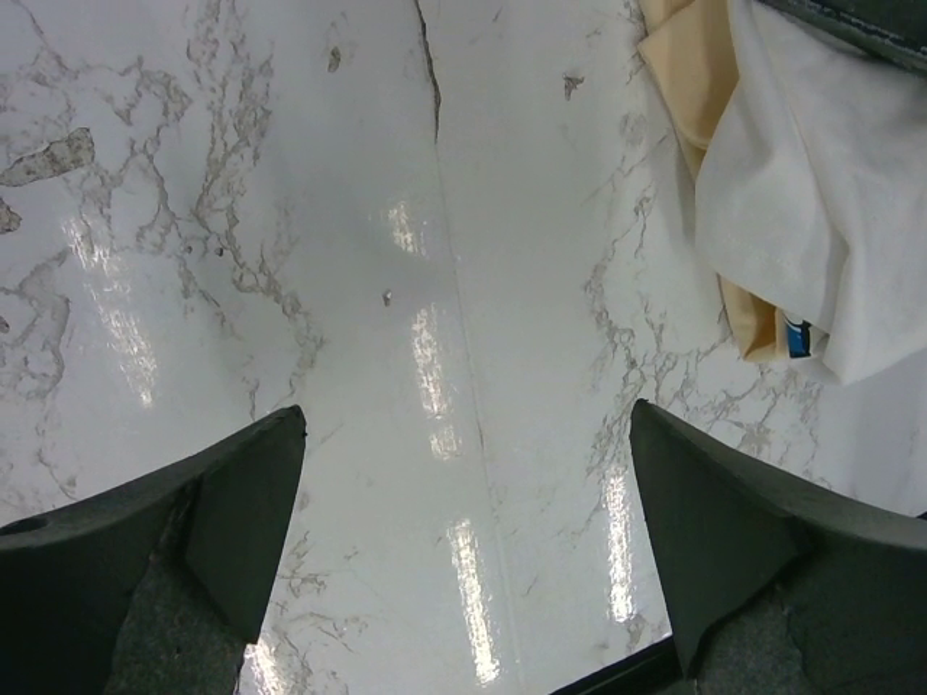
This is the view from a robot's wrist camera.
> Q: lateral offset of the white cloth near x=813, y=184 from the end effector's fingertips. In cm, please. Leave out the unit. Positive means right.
11.8
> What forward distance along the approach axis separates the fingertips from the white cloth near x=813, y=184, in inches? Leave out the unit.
3.3
